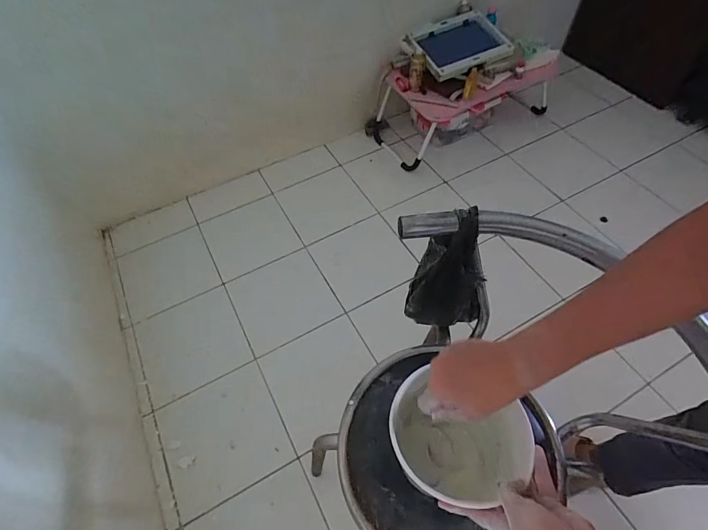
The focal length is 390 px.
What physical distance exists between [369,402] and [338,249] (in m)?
0.91

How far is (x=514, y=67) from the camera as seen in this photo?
5.037 ft

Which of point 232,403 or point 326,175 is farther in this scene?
point 326,175

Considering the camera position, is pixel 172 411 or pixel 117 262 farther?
pixel 117 262

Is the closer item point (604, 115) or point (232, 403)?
point (232, 403)

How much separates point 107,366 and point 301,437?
23.09 inches

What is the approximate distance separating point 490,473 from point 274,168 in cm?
145.5

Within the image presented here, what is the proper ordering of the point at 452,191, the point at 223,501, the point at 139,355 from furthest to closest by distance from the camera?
the point at 452,191
the point at 139,355
the point at 223,501

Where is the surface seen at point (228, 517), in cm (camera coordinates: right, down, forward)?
(-30.8, 62.1, 96.5)

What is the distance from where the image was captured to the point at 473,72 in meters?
1.48

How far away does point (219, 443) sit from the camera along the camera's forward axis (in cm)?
106.2

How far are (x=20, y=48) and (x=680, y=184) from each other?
224.9 centimetres

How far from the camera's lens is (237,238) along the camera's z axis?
1597mm

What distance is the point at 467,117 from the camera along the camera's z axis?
5.383 ft

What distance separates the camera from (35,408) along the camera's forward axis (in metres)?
0.71

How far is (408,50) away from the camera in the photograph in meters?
1.59

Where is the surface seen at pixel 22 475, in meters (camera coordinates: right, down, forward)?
(-0.519, 0.329, 0.614)

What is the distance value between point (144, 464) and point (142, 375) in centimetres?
29.0

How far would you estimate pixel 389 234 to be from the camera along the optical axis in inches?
60.20

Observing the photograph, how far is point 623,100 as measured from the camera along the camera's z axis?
1963 mm

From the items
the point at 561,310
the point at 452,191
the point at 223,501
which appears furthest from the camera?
the point at 452,191

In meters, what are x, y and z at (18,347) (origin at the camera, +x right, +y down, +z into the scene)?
(-0.647, 0.158, 0.758)

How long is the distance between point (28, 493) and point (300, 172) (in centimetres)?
137.5
